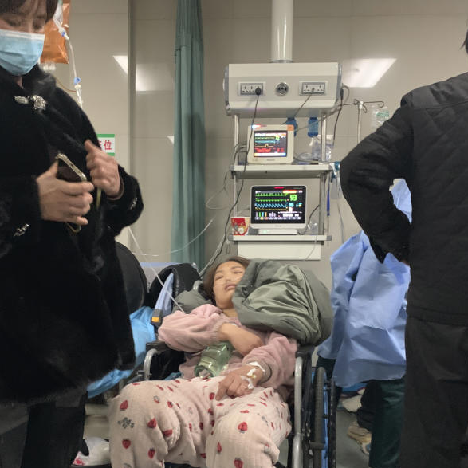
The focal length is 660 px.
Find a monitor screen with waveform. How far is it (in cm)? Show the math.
Location: (278, 206)
Edges: (251, 206), (304, 206)
Apparent size = 304 - 251 = 53 px
Real size: about 28.1 cm
Distance from the camera = focal length * real size / apparent size = 660 * 28.1 / 53 = 349.9 cm
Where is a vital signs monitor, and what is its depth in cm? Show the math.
Location: (271, 143)
Edges: (249, 147), (294, 140)
Apparent size = sqrt((294 - 249)^2 + (147 - 140)^2) = 46 px
Real size: about 23.6 cm
Distance from the camera = focal length * real size / apparent size = 660 * 23.6 / 46 = 338.6 cm
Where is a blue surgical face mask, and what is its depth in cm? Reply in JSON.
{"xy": [14, 49], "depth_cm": 158.6}
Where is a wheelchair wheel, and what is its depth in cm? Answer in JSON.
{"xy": [317, 450], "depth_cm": 224.6}
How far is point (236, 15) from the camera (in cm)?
436.4
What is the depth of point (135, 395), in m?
2.182
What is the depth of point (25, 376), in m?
1.548
